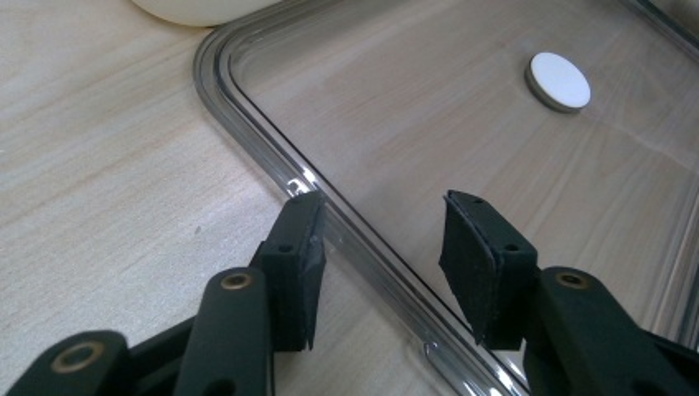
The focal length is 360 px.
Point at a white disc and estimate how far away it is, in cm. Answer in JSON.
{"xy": [561, 80], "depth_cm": 17.9}
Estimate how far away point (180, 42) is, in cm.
12.8
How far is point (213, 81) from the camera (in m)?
0.125
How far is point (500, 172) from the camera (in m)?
0.149
